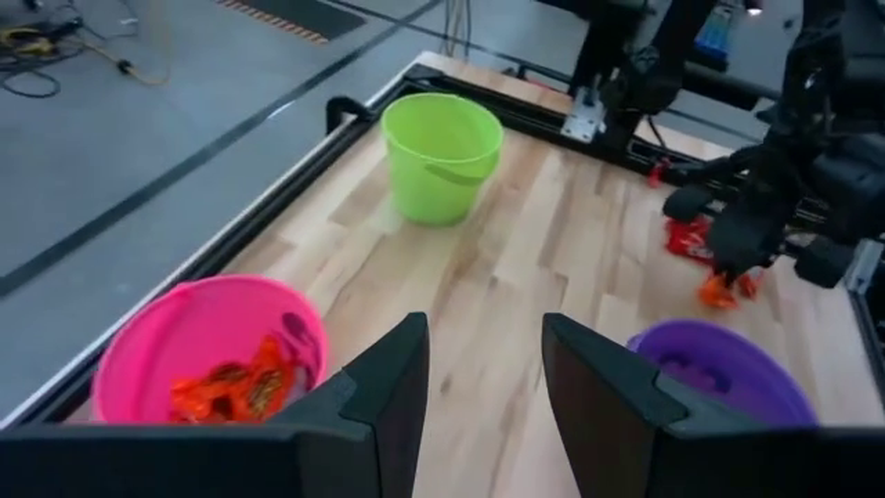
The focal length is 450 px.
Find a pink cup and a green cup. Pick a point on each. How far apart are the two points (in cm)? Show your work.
Pink cup: at (201, 327), depth: about 36.2 cm
Green cup: at (444, 132), depth: about 60.8 cm
Gap in the image plane: about 29.8 cm
Depth gap = 60.8 - 36.2 = 24.6 cm
Straight-line distance = sqrt(gap in the image plane^2 + depth gap^2) = sqrt(29.8^2 + 24.6^2) = 38.6 cm
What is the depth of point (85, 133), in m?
1.883
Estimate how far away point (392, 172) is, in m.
0.547
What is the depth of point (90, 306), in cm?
135.4
